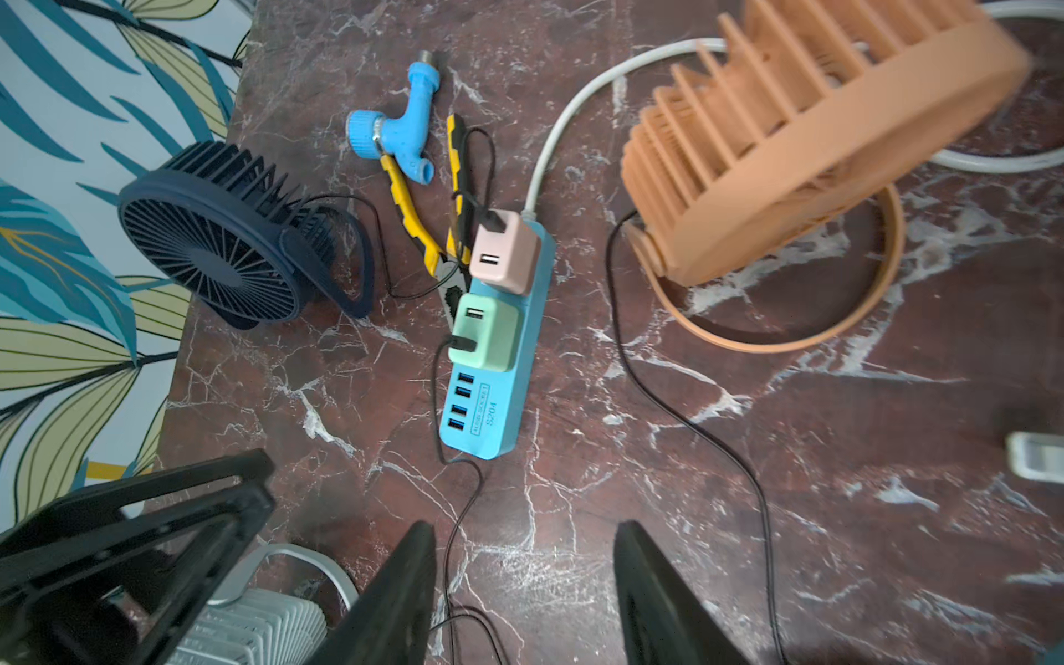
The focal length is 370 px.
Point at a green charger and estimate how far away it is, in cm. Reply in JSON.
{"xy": [485, 320], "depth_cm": 21.7}
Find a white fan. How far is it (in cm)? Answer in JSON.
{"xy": [256, 627], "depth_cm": 24.4}
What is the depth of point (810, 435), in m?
0.220
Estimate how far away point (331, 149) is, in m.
0.386
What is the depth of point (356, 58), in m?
0.389
